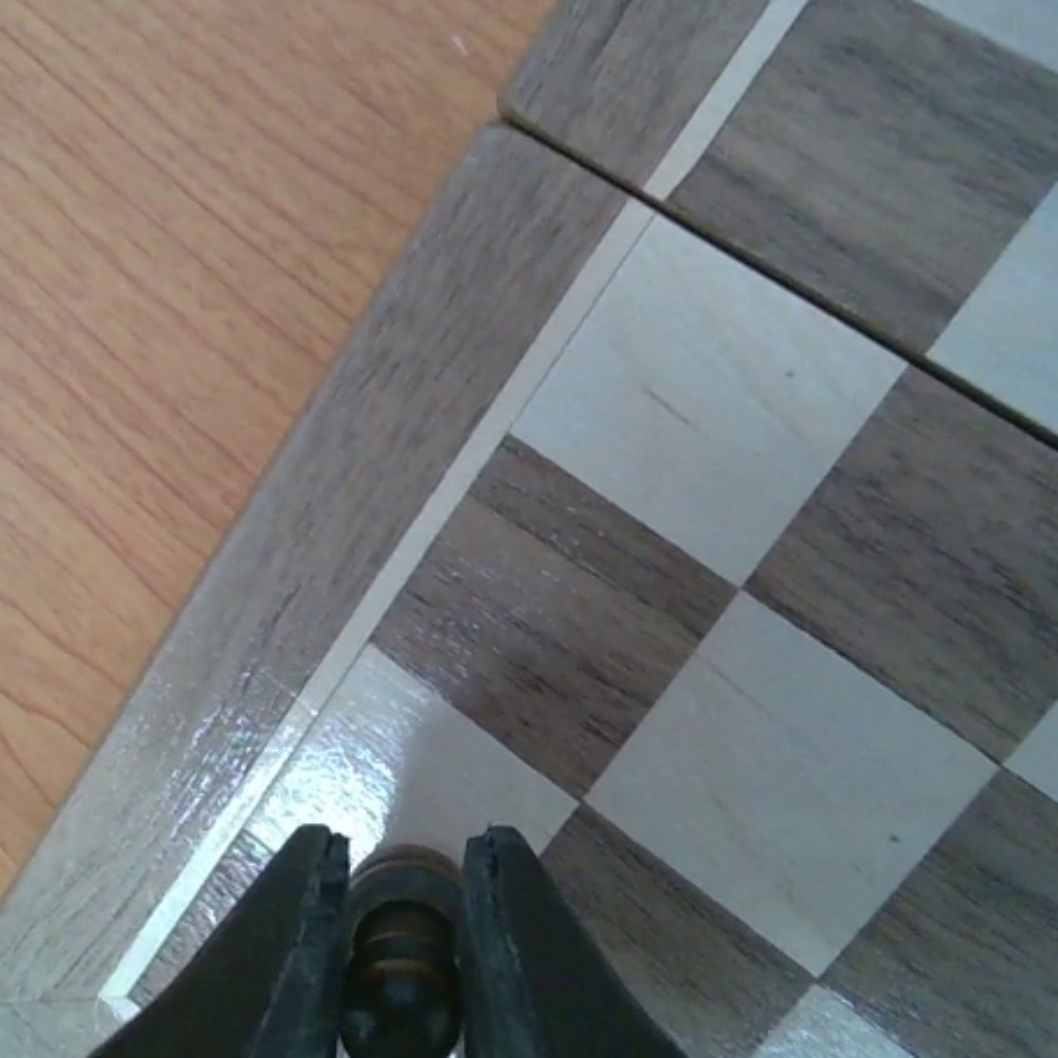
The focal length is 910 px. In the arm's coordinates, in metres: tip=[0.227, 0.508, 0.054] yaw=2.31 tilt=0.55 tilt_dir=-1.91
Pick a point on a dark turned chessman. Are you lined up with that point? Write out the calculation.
Dark turned chessman: pixel (421, 957)
Going straight down, the gripper lands at: (416, 861)
Gap right in the picture ≈ 0.003 m
Gap up in the picture ≈ -0.006 m
Picture right, in the arm's axes = (cos(yaw), sin(yaw)) = (cos(2.31), sin(2.31)) = (-0.674, 0.739)
Picture up, in the arm's axes = (-sin(yaw), cos(yaw)) = (-0.739, -0.674)
Move = gap right × picture right + gap up × picture up = 0.003 × (-0.674, 0.739) + (-0.006) × (-0.739, -0.674) = (0.002, 0.006) m
Target = tip + move = (0.227, 0.508) + (0.002, 0.006) = (0.229, 0.514) m
Distance to move = √(0.002² + 0.006²) = 0.006 m
Lined up (within 0.02 m)? 0.006 < 0.02, so yes
